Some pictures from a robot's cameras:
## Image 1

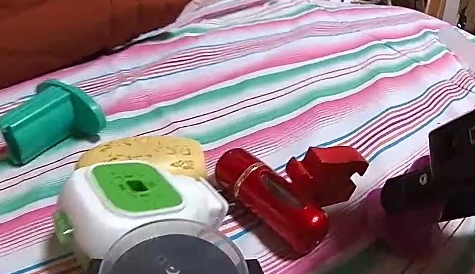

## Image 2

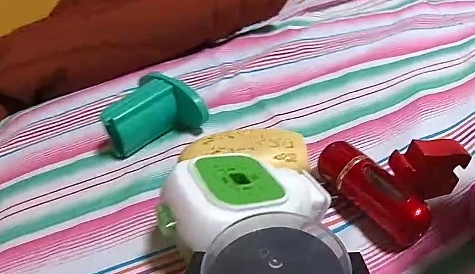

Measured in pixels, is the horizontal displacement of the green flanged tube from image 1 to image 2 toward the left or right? right
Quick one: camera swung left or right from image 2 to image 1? right
